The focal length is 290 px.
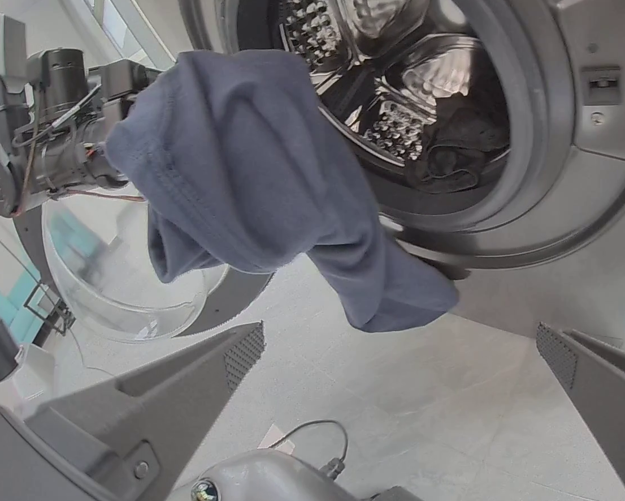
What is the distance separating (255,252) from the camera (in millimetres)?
152

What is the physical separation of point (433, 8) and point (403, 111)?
0.742ft

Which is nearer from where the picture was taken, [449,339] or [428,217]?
[428,217]

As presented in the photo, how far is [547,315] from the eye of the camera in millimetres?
309

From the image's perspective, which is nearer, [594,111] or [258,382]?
[594,111]

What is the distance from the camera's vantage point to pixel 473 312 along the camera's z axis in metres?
0.465

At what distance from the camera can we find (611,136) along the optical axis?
0.095 m

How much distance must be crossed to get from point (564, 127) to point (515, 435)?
469mm

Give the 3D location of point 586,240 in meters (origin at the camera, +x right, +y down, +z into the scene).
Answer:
(0.209, 0.005, 0.165)

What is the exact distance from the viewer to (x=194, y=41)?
0.293m

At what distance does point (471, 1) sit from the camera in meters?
0.093

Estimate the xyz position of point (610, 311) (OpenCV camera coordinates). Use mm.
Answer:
(308, 90, 216)

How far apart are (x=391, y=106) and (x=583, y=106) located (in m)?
0.485

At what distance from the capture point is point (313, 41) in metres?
0.459

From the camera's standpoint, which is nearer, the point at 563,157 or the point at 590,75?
the point at 590,75

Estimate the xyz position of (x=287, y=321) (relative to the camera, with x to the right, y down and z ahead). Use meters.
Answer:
(-0.069, 0.192, 0.821)

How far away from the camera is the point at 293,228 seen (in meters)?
0.161

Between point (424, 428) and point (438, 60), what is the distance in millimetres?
641

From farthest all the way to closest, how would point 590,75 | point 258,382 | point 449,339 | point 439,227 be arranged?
point 258,382, point 449,339, point 439,227, point 590,75

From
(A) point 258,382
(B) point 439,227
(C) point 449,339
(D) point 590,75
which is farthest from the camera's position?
(A) point 258,382

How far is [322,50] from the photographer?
1.572 ft

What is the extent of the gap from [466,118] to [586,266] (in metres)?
0.216

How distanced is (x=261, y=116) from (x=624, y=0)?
184 mm
